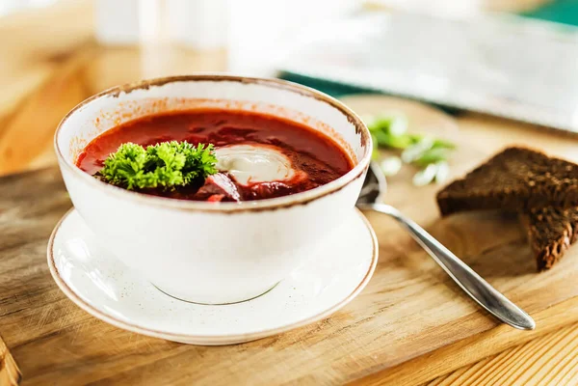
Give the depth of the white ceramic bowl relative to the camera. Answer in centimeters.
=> 42.4
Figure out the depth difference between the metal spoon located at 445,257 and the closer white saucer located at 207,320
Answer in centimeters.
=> 8.4
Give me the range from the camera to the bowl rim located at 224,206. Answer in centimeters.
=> 41.8
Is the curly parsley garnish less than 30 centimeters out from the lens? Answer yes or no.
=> No.
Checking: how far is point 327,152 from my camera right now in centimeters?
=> 52.8
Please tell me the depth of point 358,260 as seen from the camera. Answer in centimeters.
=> 50.5
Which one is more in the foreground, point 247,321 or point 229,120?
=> point 247,321
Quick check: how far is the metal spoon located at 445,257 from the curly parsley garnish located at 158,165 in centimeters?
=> 17.2
